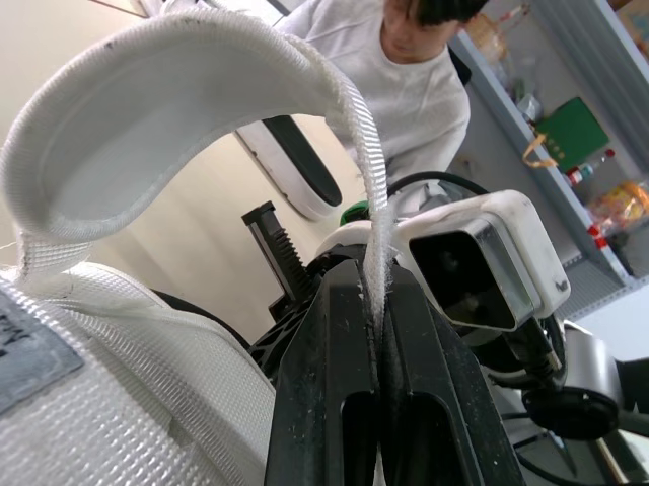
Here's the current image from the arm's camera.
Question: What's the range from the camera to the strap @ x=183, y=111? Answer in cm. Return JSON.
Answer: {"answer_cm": 8.7}

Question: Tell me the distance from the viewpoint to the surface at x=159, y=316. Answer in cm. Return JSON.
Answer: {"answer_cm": 12.5}

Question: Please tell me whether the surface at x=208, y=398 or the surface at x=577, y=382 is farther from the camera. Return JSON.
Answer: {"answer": "surface at x=577, y=382"}

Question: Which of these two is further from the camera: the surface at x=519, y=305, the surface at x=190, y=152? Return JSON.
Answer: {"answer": "surface at x=519, y=305"}

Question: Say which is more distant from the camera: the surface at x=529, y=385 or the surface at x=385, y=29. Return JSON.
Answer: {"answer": "surface at x=385, y=29"}

